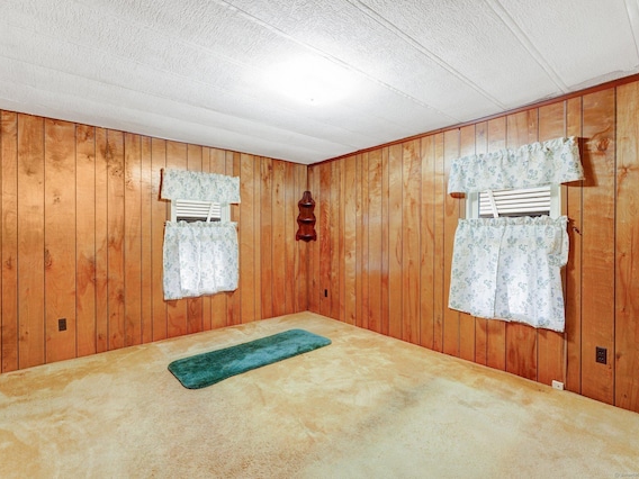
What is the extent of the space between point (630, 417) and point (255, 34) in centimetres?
332

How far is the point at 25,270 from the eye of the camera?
2.76 meters

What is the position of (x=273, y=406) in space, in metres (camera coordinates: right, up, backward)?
(-0.32, -1.19, -2.22)

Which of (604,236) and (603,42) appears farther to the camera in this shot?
(604,236)

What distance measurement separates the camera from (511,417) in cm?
210

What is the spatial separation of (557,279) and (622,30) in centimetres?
160

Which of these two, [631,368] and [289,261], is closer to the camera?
[631,368]

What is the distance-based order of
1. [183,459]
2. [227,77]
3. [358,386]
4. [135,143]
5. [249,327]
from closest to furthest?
[183,459], [227,77], [358,386], [135,143], [249,327]

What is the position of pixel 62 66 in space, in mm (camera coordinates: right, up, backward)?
(-1645, 1104, -1975)

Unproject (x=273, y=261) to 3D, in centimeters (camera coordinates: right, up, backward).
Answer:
(-66, -32, -450)

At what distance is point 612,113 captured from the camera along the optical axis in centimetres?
223

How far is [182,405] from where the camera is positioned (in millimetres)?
2215

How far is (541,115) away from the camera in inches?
99.9

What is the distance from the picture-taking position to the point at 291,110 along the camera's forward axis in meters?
2.72

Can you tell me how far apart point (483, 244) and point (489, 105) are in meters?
1.18

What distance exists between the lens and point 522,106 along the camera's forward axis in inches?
102

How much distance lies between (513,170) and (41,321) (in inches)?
172

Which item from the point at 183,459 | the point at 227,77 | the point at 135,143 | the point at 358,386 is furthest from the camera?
the point at 135,143

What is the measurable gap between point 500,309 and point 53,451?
324 cm

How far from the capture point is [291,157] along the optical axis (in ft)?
14.5

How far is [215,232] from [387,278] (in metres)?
2.17

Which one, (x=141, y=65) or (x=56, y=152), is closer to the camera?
(x=141, y=65)

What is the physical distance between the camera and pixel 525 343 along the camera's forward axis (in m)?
2.65
